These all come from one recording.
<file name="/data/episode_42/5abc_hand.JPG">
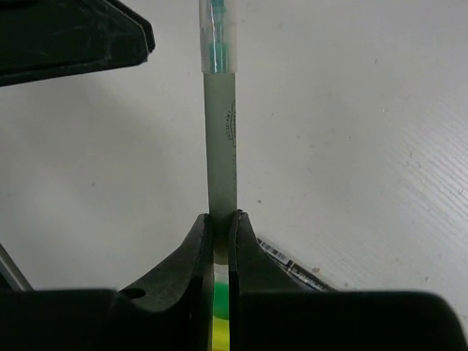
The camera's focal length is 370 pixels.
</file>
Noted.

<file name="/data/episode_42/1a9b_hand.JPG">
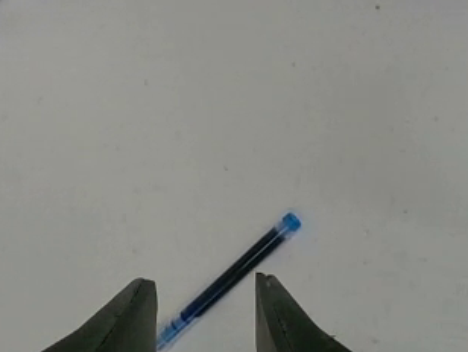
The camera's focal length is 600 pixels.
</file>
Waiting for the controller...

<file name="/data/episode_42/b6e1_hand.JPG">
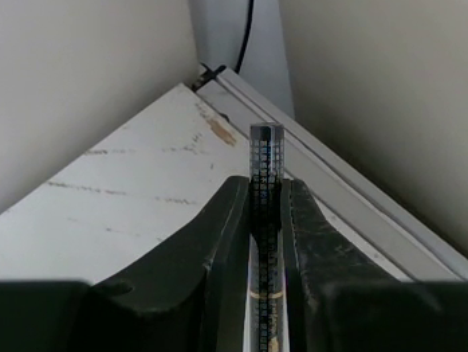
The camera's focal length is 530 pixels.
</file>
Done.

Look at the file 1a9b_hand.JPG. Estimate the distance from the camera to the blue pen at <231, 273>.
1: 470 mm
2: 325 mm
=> 2
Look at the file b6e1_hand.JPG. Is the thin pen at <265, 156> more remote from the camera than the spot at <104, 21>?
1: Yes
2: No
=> 2
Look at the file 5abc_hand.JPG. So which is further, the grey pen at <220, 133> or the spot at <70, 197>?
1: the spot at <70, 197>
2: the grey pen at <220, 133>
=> 1
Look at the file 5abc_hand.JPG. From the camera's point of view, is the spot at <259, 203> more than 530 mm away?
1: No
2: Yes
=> 1
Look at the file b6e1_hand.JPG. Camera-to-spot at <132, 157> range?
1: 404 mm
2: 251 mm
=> 1
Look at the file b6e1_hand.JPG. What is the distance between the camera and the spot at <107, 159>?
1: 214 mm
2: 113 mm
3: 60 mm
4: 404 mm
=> 4
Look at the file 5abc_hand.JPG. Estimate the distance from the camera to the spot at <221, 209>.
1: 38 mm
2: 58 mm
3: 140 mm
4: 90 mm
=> 3
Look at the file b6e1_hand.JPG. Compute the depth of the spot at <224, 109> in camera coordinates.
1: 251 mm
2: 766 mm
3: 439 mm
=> 3
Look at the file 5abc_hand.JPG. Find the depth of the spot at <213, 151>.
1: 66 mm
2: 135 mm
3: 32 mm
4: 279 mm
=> 2
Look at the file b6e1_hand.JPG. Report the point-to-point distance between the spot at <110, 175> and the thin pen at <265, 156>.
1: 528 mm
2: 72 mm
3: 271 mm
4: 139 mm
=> 3
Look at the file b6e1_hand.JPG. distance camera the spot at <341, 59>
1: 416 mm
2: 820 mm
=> 1
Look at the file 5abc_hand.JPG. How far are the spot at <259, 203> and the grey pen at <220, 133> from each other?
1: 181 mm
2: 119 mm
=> 1
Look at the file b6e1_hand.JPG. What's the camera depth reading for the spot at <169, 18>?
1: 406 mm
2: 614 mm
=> 1
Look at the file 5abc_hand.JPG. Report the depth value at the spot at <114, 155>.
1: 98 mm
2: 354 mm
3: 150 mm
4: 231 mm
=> 2
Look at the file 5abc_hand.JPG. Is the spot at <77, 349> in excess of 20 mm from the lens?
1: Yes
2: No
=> 1
